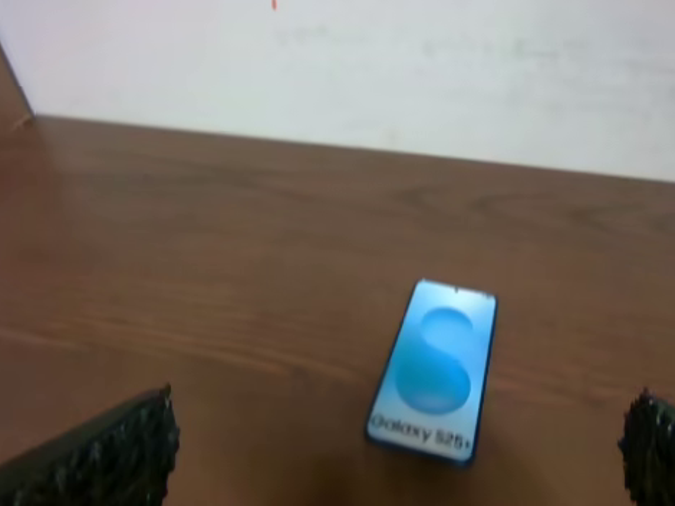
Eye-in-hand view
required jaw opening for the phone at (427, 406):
7.3 centimeters.
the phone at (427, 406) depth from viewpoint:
32.9 centimeters.
